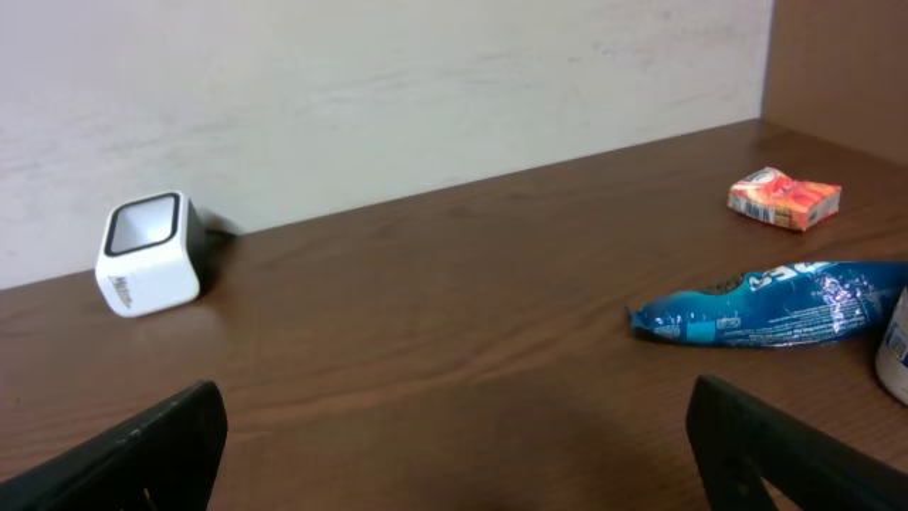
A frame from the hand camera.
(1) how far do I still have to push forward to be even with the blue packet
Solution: Around 7 inches
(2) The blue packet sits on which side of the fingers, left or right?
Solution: Right
